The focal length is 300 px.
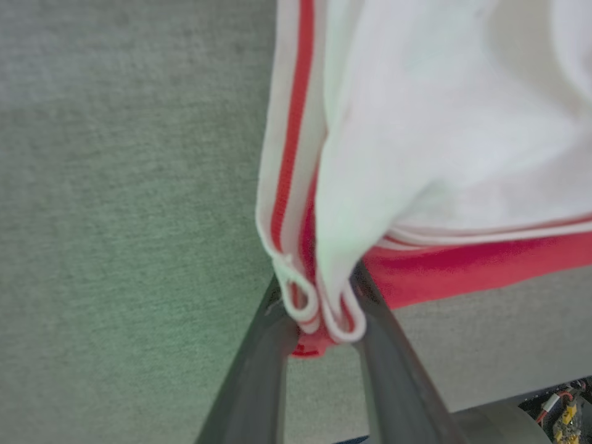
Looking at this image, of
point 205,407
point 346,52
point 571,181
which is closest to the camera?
point 346,52

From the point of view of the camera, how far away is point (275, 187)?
0.08 meters

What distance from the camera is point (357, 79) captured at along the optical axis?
0.237 ft

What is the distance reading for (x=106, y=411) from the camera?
11.6 centimetres

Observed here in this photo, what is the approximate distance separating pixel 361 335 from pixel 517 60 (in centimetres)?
8.3

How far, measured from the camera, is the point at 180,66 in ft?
0.24

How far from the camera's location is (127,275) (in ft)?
0.30

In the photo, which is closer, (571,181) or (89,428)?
(571,181)

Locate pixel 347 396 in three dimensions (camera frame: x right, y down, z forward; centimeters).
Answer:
(2.1, 7.1, 12.2)

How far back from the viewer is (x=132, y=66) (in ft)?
0.23

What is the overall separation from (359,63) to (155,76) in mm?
49

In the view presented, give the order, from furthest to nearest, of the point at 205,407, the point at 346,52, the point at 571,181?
1. the point at 205,407
2. the point at 571,181
3. the point at 346,52

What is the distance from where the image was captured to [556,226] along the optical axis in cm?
9.5

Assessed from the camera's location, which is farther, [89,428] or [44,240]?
[89,428]

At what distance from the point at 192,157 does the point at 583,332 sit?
6.70 inches

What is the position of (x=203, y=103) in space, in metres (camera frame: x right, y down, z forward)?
(-0.023, -0.029, 0.075)

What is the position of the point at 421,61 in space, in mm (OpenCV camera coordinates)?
(32, -41, 73)

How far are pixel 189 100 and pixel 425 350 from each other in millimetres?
119

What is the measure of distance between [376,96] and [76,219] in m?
0.09

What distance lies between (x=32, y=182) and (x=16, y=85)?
2.3cm

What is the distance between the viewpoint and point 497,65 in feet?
0.24

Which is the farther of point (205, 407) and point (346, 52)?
point (205, 407)

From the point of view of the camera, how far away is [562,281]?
0.351 ft
